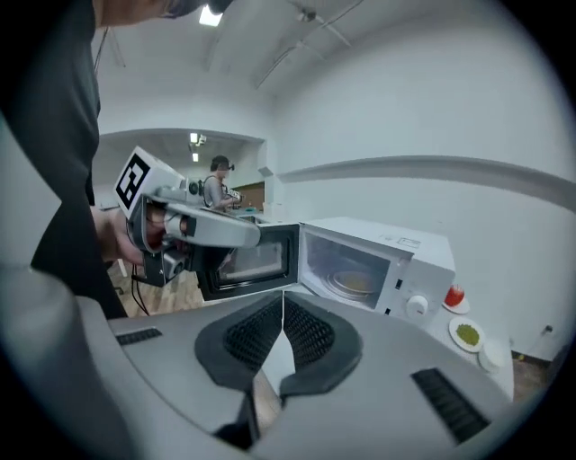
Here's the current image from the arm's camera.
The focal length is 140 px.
Input: Is the gap between the camera and the surface at (246, 122) smaller than 100 cm? Reply YES or NO.
Output: NO
Input: Camera distance of the surface at (337, 168)? (Unit: cm)
Output: 152.6 cm, roughly.
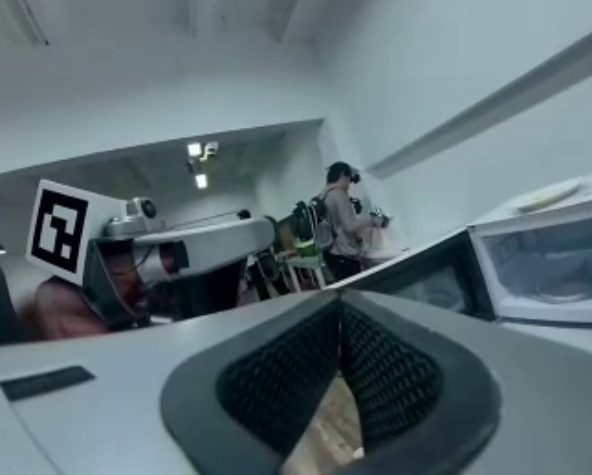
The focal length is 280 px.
Input: Is the gap between the camera and the surface at (402, 176) smaller than 400 cm? Reply YES or NO.
Output: YES
Input: Camera distance of the surface at (405, 237)? (Unit: cm)
Output: 229.4 cm, roughly.
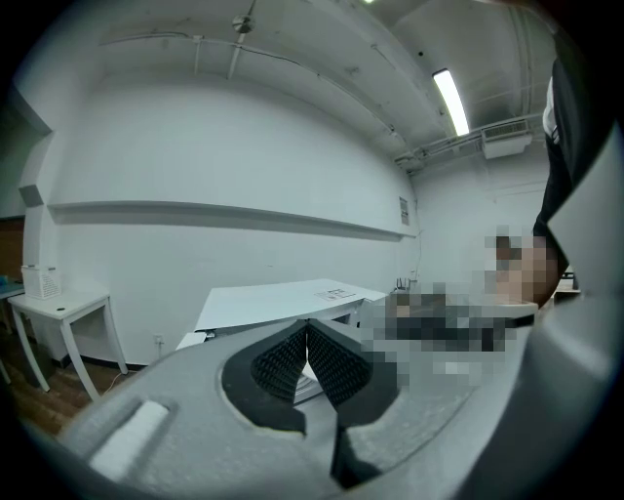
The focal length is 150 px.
Input: Is the gap between the camera and the surface at (353, 209) smaller than 250 cm? Reply YES or NO.
Output: YES
Input: Camera distance of the surface at (301, 317)? (Unit: cm)
Output: 26.1 cm, roughly.
